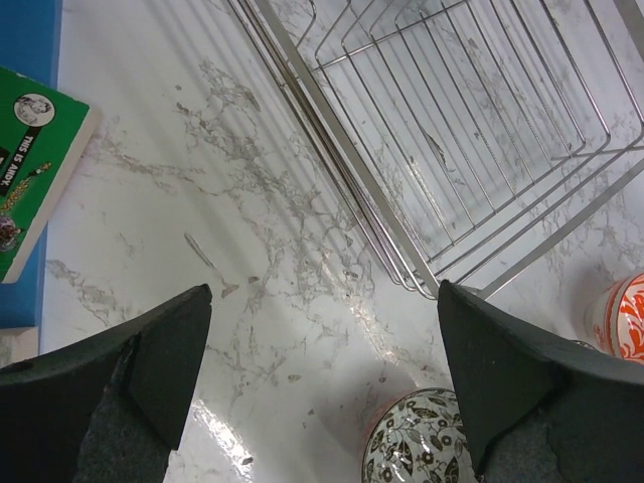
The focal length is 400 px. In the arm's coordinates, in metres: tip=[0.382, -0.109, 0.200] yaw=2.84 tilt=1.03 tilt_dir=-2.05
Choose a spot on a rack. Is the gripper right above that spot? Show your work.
Rack: at (464, 121)
Spot straight below the gripper: (264, 292)
Gap right in the image ≈ 0.203 m
Gap up in the image ≈ 0.174 m
Image right, in the arm's axes = (cos(yaw), sin(yaw)) = (cos(2.84), sin(2.84)) = (-0.955, 0.297)
Image up, in the arm's axes = (-sin(yaw), cos(yaw)) = (-0.297, -0.955)
Move = gap right * image right + gap up * image up = 0.203 * (-0.955, 0.297) + 0.174 * (-0.297, -0.955) = (-0.246, -0.106) m
New position = tip + move = (0.382, -0.109) + (-0.246, -0.106) = (0.136, -0.215) m
Length of the move = sqrt((-0.246)^2 + (-0.106)^2) = 0.268 m
Lined up (within 0.02 m)? 0.268 >= 0.02, so no
